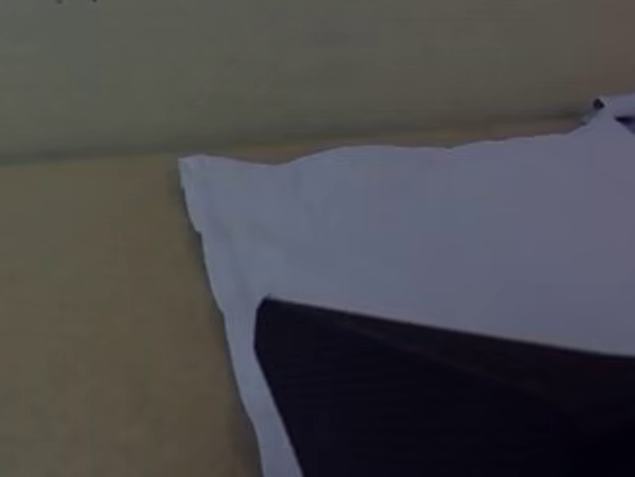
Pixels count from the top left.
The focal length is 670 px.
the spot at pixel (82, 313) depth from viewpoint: 32.7 centimeters.
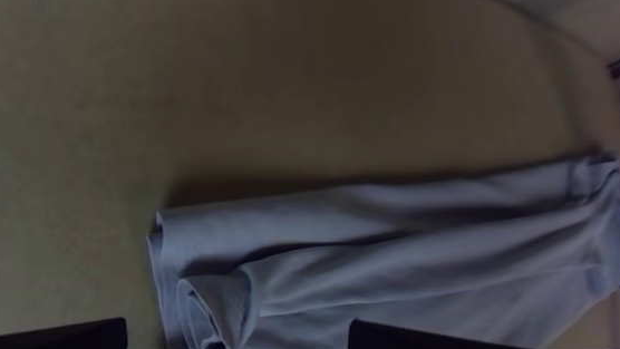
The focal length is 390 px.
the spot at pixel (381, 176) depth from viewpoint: 26.1 centimeters.
